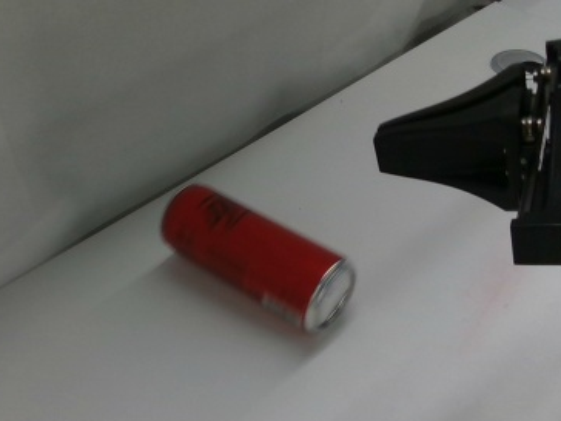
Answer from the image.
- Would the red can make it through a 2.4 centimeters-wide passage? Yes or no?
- No.
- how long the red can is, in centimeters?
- Around 13.8 centimeters.
